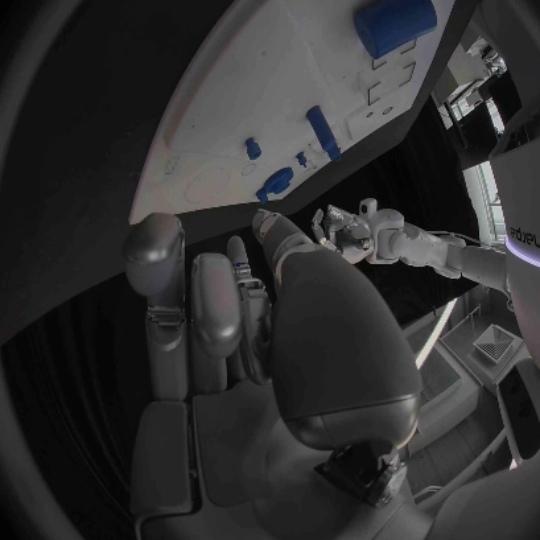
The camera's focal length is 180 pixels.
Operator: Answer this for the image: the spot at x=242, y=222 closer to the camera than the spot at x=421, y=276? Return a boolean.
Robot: true
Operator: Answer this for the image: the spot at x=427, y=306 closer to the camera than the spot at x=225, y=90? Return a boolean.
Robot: false
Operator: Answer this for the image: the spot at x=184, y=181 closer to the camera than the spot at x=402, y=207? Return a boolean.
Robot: true
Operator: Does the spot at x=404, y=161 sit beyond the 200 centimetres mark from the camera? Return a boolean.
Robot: false
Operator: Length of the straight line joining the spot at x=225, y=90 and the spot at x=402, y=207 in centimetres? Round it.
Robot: 154
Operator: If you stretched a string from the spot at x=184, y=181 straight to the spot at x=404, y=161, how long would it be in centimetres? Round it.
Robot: 159
